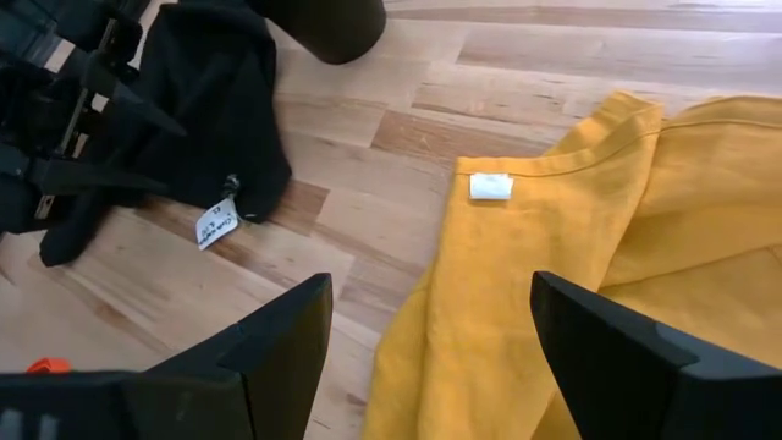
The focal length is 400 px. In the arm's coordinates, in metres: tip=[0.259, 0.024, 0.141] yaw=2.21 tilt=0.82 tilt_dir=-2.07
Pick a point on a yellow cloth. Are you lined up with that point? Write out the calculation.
Yellow cloth: at (642, 213)
Where the gripper would land if lowered straight down: (515, 331)
Gap right in the image ≈ 0.074 m
Gap up in the image ≈ 0.060 m
Image right, in the arm's axes = (cos(yaw), sin(yaw)) = (cos(2.21), sin(2.21)) = (-0.597, 0.803)
Image up, in the arm's axes = (-sin(yaw), cos(yaw)) = (-0.803, -0.597)
Move = gap right · image right + gap up · image up = 0.074 · (-0.597, 0.803) + 0.060 · (-0.803, -0.597) = (-0.092, 0.024) m
New position = tip + move = (0.259, 0.024) + (-0.092, 0.024) = (0.167, 0.048) m
Length of the move = √((-0.092)² + 0.024²) = 0.095 m
Lined up (within 0.02 m)? 0.095 ≥ 0.02, so no
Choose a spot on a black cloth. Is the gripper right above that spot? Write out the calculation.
Black cloth: at (208, 69)
Where the gripper would land if lowered straight down: (515, 331)
Gap right in the image ≈ -0.283 m
Gap up in the image ≈ 0.275 m
Image right, in the arm's axes = (cos(yaw), sin(yaw)) = (cos(2.21), sin(2.21)) = (-0.597, 0.803)
Image up, in the arm's axes = (-sin(yaw), cos(yaw)) = (-0.803, -0.597)
Move = gap right · image right + gap up · image up = -0.283 · (-0.597, 0.803) + 0.275 · (-0.803, -0.597) = (-0.052, -0.391) m
New position = tip + move = (0.259, 0.024) + (-0.052, -0.391) = (0.207, -0.367) m
Length of the move = √((-0.052)² + (-0.391)²) = 0.394 m
Lined up (within 0.02 m)? 0.394 ≥ 0.02, so no
